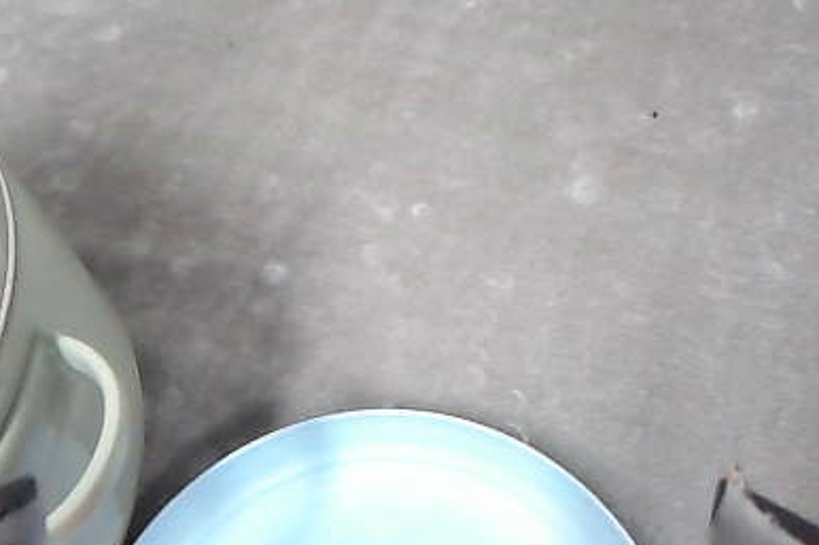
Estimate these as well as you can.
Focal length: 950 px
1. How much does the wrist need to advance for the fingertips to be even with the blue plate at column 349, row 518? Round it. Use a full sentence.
Along where the gripper points, the separation between its tips and the blue plate at column 349, row 518 is 19 cm.
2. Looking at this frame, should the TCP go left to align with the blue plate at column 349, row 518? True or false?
True
